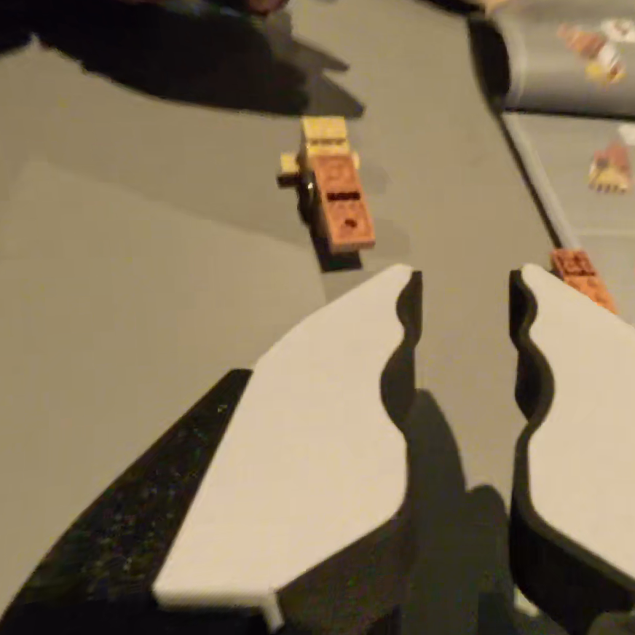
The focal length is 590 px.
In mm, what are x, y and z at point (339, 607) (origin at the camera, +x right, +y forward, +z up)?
(3, 70, -34)

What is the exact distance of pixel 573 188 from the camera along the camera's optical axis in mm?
268

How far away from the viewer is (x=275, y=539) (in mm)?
72

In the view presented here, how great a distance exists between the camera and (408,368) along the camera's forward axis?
101mm

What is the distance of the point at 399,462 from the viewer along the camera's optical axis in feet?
0.256

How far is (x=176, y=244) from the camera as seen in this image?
0.780 feet

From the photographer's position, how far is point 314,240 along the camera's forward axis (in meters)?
0.242

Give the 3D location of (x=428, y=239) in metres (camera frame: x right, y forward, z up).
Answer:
(0.049, 0.247, 0.034)

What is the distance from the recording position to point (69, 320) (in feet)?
0.704

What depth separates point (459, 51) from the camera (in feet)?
1.141

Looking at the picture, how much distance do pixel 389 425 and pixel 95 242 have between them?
18.0 cm

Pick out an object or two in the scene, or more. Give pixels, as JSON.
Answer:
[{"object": "loose brown brick", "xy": [581, 274]}]
